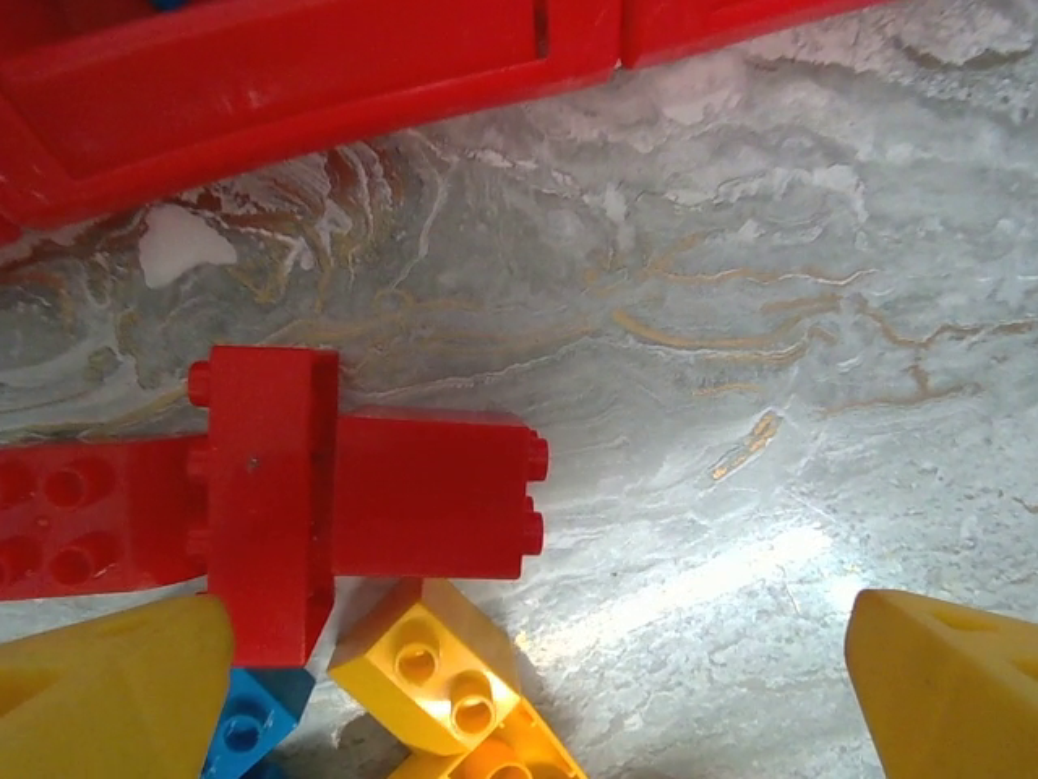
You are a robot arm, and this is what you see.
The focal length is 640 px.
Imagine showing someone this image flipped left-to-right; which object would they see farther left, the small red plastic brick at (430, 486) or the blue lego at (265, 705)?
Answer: the small red plastic brick
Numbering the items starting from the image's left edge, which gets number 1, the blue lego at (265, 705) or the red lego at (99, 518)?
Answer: the red lego
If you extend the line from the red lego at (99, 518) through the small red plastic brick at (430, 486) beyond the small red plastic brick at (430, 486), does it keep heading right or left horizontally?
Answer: right
